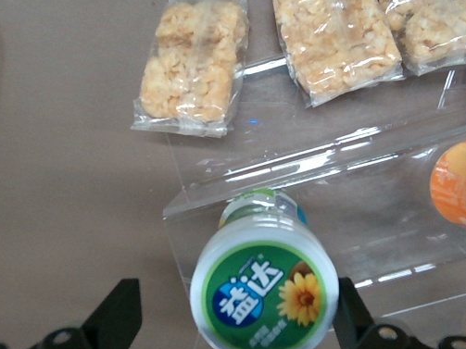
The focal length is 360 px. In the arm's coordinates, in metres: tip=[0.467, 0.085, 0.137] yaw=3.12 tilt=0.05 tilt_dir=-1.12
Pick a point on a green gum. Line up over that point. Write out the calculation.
Green gum: pixel (264, 290)
Going straight down, the gripper lands at: (239, 284)
Error right in the picture ≈ 0.012 m
Error up in the picture ≈ 0.007 m
Picture right, in the arm's axes = (cos(yaw), sin(yaw)) = (cos(3.12), sin(3.12)) = (-1.000, 0.022)
Picture up, in the arm's axes = (-sin(yaw), cos(yaw)) = (-0.022, -1.000)
Move = error right × picture right + error up × picture up = 0.012 × (-1.000, 0.022) + 0.007 × (-0.022, -1.000) = (-0.012, -0.007) m
New position = tip + move = (0.467, 0.085) + (-0.012, -0.007) = (0.455, 0.078) m
Distance to move = √((-0.012)² + (-0.007)²) = 0.014 m
Lined up already (within 0.02 m)? 0.014 < 0.02, so yes
